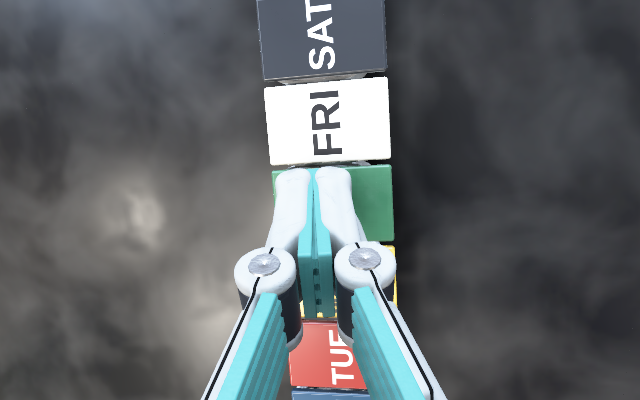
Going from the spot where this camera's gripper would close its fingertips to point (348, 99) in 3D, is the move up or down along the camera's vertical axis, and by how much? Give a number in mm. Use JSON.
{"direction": "up", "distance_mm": 42}

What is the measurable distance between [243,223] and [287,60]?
0.076 meters

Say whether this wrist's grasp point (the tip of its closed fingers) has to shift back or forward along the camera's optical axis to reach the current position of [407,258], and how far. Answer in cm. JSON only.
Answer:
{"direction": "forward", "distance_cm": 4.2}

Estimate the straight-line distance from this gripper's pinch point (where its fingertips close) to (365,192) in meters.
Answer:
0.024

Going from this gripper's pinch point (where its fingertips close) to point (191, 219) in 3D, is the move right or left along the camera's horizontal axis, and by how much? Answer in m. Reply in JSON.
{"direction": "left", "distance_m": 0.058}

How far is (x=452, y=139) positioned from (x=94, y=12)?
162 mm

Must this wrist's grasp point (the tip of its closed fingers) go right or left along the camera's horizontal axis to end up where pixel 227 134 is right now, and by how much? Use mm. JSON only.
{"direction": "left", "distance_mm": 39}

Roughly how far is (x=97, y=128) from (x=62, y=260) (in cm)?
7.0

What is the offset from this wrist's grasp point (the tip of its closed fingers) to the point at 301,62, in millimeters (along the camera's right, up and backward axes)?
(-5, 55, -10)

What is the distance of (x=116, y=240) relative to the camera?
20.1 centimetres

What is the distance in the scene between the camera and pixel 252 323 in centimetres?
8.8

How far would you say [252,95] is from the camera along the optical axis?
0.580ft

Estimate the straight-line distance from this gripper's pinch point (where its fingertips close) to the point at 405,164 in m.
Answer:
0.055

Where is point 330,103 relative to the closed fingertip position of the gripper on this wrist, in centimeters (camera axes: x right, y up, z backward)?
(0.5, 4.1, -1.0)

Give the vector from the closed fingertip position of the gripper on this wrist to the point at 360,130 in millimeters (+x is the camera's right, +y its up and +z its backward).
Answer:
(16, 31, -10)

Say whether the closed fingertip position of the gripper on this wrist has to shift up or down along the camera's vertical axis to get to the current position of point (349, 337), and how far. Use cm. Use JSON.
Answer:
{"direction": "down", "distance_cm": 2.9}

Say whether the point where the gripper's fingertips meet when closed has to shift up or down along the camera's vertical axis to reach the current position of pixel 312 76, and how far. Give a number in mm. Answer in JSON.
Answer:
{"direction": "up", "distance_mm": 50}

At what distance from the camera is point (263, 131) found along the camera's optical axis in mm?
179

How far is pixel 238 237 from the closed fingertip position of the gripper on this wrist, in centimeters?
6.5

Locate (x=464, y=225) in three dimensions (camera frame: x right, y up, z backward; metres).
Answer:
(0.059, -0.010, -0.171)
